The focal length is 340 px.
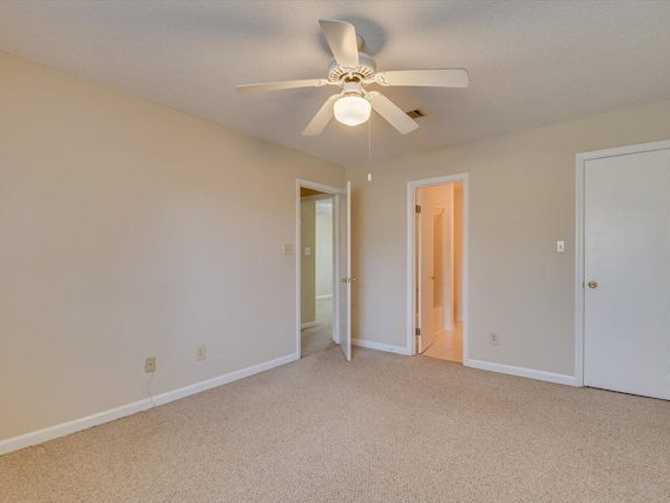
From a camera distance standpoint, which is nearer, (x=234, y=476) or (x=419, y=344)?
(x=234, y=476)

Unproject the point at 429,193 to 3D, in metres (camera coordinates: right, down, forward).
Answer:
(1.23, -0.76, 4.45)

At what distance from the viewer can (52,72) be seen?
7.18ft

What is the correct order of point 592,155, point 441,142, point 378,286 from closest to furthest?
point 592,155 < point 441,142 < point 378,286

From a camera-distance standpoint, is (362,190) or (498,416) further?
(362,190)

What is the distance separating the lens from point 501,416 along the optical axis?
246 cm

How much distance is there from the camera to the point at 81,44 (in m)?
1.94

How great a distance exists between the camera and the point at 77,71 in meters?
2.22

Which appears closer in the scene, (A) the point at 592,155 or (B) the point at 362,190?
(A) the point at 592,155

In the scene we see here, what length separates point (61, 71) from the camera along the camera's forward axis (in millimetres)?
2217

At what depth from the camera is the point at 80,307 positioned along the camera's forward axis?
2.30 metres

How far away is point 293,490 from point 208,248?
201 cm

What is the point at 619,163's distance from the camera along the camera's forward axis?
2822mm

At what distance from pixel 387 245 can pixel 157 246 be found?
8.29 ft

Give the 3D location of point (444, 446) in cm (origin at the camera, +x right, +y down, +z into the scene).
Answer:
(66, 118, 208)

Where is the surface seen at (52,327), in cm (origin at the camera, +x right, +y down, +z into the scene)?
(-180, 48, 219)

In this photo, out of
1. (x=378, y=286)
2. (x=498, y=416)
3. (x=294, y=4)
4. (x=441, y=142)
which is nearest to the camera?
(x=294, y=4)

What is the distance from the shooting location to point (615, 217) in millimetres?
2844

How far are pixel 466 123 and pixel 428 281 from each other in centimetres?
199

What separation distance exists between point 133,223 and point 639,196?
155 inches

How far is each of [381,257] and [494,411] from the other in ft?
6.96

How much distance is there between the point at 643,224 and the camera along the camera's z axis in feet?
8.94

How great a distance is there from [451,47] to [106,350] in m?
2.95
